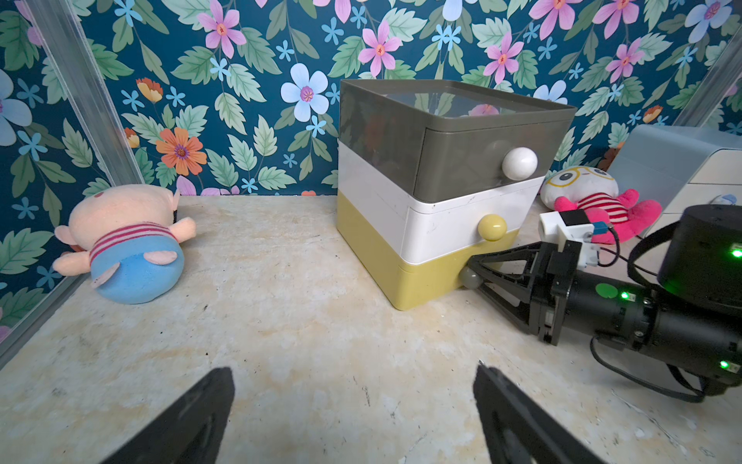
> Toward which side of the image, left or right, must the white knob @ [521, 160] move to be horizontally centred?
left
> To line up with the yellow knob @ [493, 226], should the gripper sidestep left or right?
right
